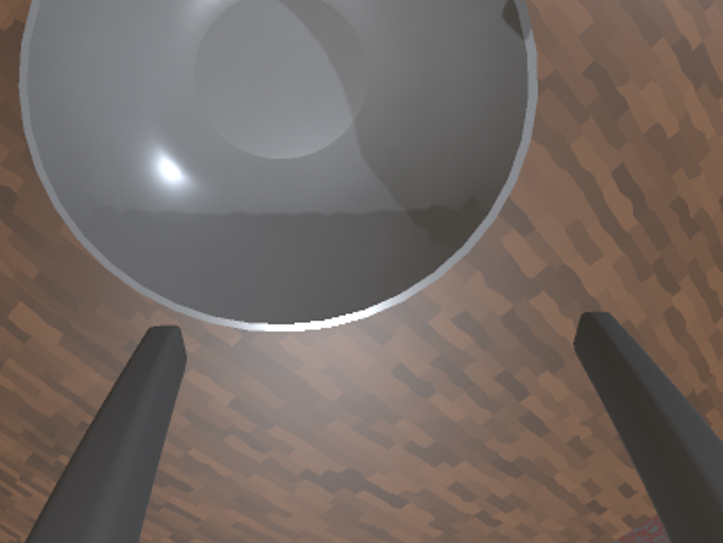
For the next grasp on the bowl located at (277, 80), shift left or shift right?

left

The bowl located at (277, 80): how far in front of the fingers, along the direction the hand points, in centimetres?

11.8 cm

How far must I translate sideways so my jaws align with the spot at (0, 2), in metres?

left 0.138 m

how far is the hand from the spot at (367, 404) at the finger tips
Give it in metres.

0.180 m

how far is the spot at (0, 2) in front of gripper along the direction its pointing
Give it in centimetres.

12.2 cm

